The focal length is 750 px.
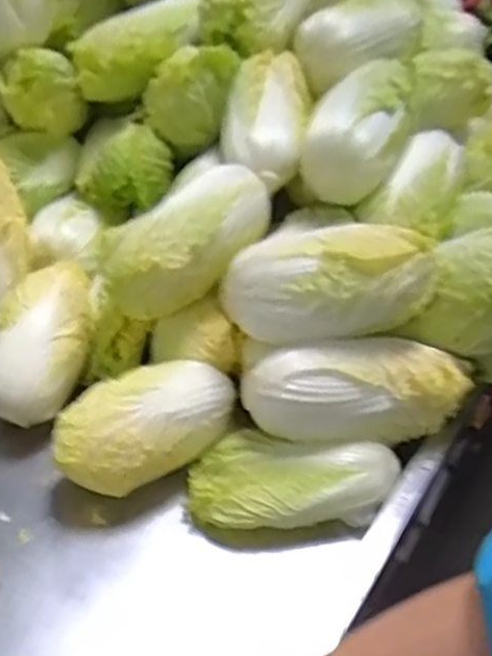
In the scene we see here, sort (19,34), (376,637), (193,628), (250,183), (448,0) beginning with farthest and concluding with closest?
1. (448,0)
2. (19,34)
3. (250,183)
4. (193,628)
5. (376,637)

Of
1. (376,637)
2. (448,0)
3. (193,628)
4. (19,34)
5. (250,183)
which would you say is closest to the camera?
(376,637)

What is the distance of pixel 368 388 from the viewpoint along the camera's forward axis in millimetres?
650

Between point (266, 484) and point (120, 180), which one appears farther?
point (120, 180)

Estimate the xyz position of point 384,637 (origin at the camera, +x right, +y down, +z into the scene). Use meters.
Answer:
(0.078, 0.174, 0.407)

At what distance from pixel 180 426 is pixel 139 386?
50mm

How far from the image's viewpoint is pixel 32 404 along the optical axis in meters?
0.678

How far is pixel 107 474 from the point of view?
61.3 centimetres

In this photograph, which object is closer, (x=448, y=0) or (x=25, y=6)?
(x=25, y=6)

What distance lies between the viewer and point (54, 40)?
2.930ft

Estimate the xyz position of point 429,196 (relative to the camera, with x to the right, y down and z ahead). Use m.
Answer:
(0.172, -0.118, 0.788)

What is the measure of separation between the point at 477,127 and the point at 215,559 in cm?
63.6

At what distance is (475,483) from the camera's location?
1.640 meters

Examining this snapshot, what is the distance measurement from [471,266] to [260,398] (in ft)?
0.708

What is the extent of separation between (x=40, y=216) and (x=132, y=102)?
0.517 ft

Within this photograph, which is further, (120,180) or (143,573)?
(120,180)

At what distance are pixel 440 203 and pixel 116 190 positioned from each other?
0.330 m

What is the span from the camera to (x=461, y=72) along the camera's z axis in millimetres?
911

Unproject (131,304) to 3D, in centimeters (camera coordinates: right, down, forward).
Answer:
(-10.5, -1.9, 68.9)

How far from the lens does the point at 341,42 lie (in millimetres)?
904

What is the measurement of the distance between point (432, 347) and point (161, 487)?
0.271 meters

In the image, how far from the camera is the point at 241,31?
2.809ft

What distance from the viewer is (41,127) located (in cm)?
83.1
